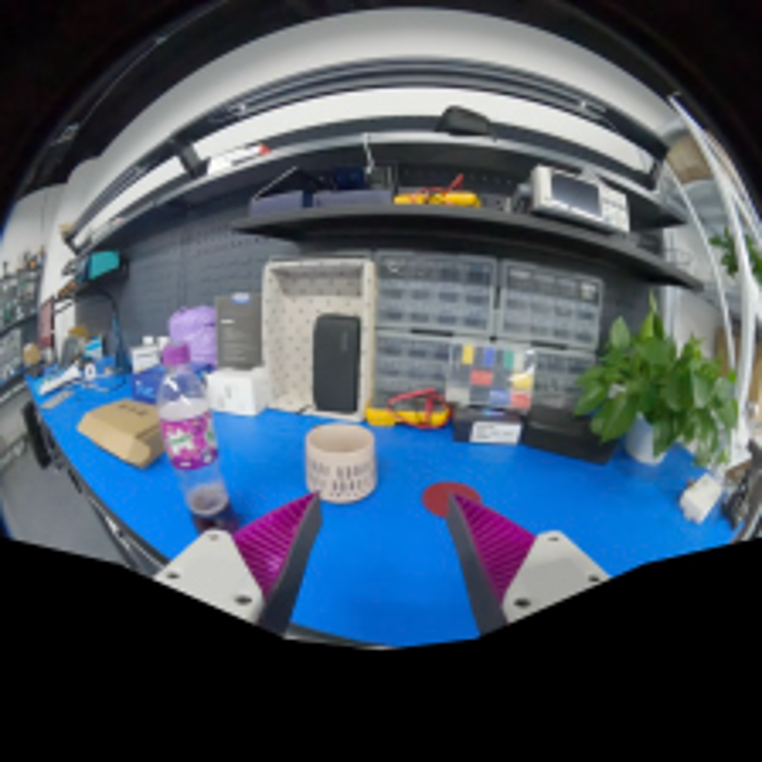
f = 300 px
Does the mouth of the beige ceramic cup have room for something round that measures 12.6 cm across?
no
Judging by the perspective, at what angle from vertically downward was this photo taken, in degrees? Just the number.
73
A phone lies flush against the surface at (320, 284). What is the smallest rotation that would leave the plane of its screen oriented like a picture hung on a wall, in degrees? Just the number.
0
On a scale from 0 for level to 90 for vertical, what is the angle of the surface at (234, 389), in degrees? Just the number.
88
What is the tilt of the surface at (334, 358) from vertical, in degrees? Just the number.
1
